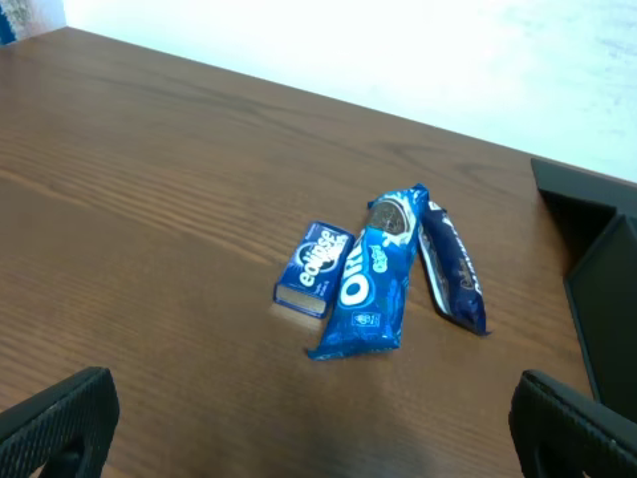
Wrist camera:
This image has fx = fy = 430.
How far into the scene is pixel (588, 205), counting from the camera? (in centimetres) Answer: 45.9 cm or so.
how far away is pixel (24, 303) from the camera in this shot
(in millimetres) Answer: Roughly 270 mm.
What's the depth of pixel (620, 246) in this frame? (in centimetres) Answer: 32.6 cm from the camera.
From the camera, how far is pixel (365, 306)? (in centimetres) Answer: It's roughly 27.1 cm from the lens.
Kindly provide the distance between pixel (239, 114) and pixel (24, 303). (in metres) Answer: About 0.326 m, straight-line.
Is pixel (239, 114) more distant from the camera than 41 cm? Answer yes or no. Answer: yes
